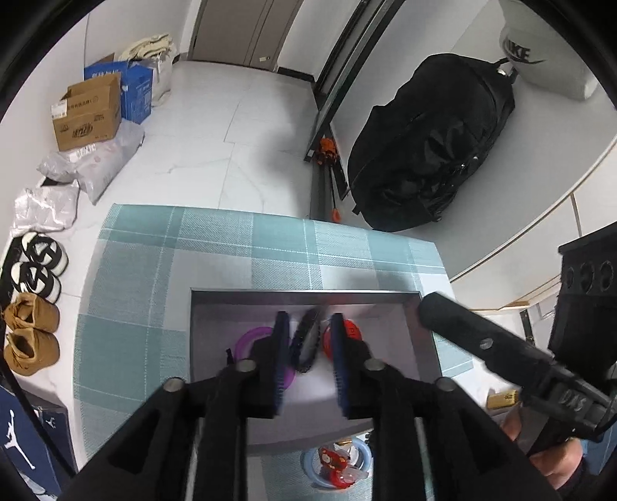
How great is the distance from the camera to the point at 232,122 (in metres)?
1.02

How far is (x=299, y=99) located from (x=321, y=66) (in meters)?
0.60

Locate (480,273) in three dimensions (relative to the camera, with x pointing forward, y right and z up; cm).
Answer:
(44.3, 39.7, -2.5)

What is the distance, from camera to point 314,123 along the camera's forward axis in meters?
1.28

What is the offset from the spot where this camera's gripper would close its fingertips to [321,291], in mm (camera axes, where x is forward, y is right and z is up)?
(25, 9, 16)

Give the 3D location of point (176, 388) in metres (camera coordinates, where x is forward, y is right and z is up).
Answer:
(0.063, -0.045, -0.042)

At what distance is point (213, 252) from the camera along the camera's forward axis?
206mm

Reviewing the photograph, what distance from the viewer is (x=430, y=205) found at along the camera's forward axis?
1.371 feet

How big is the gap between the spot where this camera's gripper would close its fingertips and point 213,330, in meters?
0.09

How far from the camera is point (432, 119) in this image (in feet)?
1.06

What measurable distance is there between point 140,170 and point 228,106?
69.6 cm

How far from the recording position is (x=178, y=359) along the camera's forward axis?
15.0cm

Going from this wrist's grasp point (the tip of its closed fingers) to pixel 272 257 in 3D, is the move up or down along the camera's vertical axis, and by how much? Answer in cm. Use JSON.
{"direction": "up", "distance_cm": 4.0}

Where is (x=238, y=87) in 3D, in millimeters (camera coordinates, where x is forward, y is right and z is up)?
(1267, -483, 1215)

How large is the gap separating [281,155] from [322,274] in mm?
919

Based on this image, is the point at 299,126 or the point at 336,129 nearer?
the point at 336,129

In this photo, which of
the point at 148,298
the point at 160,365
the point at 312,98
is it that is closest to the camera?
the point at 160,365

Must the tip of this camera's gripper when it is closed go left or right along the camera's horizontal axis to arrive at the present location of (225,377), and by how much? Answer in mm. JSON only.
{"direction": "left", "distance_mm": 28}

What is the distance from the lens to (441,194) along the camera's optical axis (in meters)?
0.39

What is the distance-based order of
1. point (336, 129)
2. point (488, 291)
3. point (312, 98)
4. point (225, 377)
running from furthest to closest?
point (312, 98) → point (336, 129) → point (488, 291) → point (225, 377)

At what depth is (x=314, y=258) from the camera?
0.811 feet

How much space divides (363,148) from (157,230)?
19.50 inches

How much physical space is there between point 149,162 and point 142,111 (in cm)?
36.5

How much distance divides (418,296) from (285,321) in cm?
13.3

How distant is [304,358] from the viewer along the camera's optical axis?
179 millimetres

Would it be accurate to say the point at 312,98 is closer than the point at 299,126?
No

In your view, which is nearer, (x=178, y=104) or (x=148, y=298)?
(x=148, y=298)
